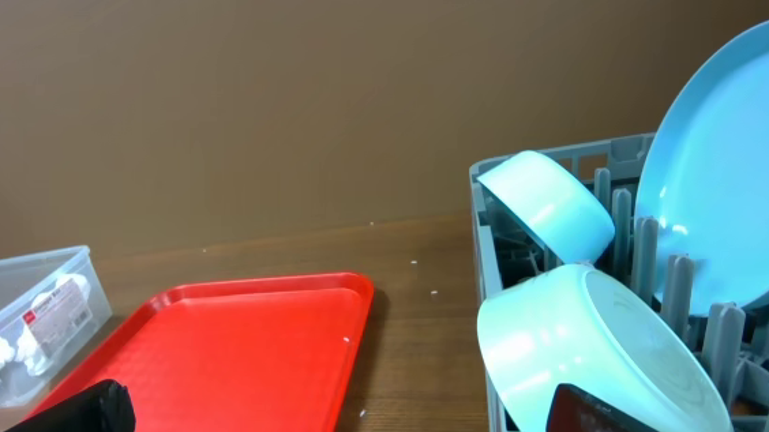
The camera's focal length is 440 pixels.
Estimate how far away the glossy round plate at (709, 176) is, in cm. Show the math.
Actual size ~ 18.0 cm
Opposite edges: (706, 62), (706, 312)
Size in the image = 312 - 62 = 250 px
Depth = focal length * actual size / size in the image = 440 * 18.0 / 250 = 31.7 cm
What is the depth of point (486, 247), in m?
0.309
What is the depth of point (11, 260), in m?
0.568
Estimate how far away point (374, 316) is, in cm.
44.2
